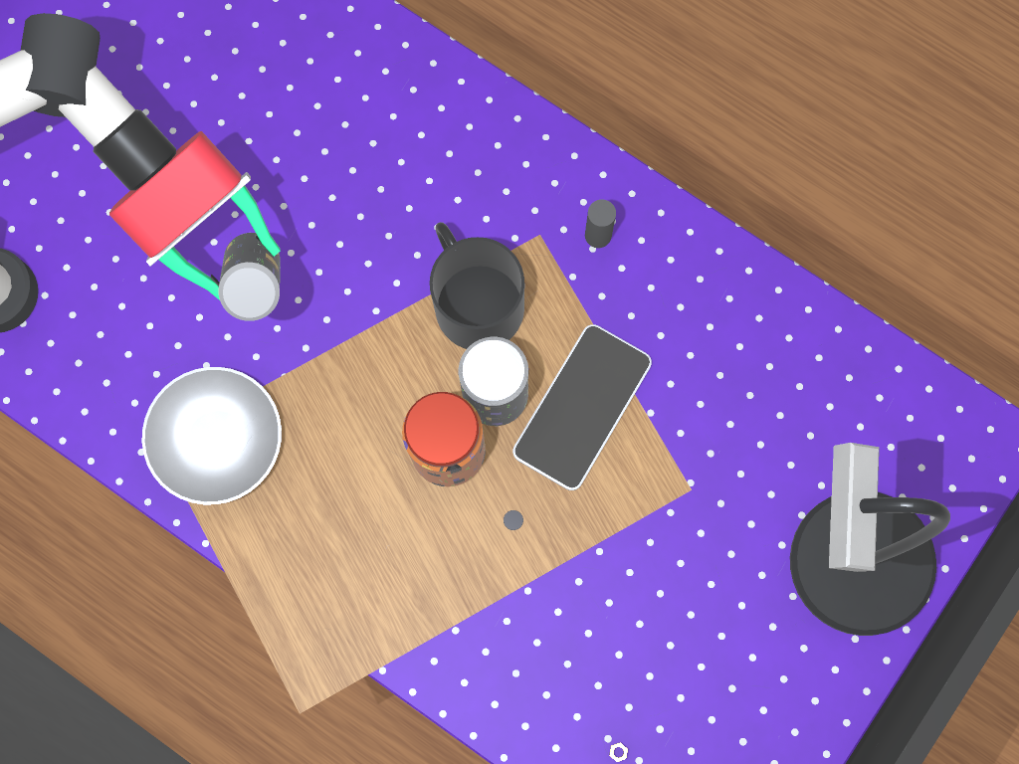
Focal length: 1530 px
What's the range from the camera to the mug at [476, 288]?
5.1 feet
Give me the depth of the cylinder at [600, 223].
4.9 feet
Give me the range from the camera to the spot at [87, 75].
4.3 feet
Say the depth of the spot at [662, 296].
5.1 feet
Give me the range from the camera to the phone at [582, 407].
5.0 feet
